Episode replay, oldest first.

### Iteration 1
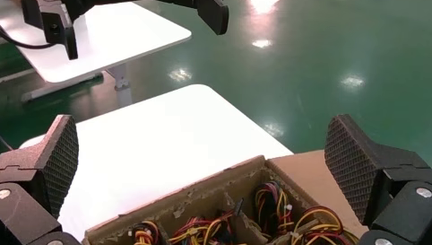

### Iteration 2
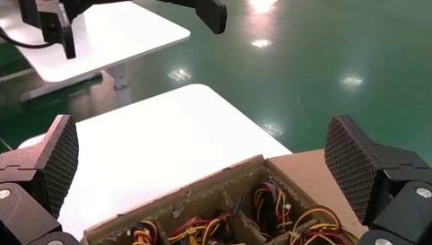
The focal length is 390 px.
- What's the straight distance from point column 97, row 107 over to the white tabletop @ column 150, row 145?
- 1.40 m
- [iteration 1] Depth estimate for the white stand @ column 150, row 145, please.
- 0.98 m
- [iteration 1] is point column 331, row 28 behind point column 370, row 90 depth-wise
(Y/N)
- Y
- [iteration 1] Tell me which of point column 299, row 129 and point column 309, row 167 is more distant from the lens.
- point column 299, row 129
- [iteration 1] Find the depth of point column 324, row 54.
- 2.72 m
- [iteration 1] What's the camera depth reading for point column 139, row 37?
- 1.52 m
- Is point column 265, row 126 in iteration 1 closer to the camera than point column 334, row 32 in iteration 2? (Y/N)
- Y
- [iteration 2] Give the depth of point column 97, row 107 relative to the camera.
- 2.27 m
